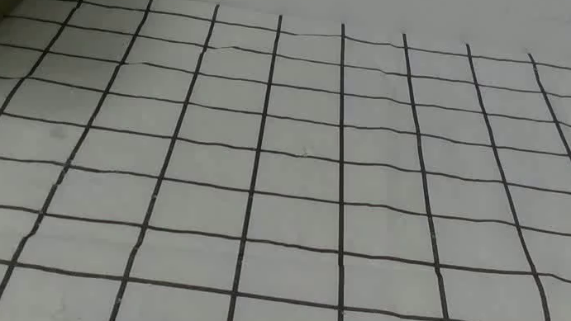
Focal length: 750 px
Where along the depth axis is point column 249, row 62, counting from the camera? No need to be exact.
533 mm

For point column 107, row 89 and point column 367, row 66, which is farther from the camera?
Point column 367, row 66

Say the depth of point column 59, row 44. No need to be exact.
509 mm

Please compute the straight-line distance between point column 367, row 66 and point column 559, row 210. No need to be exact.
178 mm

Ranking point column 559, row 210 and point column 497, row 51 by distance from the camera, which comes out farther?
Point column 497, row 51

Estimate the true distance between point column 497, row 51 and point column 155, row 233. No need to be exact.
359 mm

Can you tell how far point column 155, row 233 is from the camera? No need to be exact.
373 mm

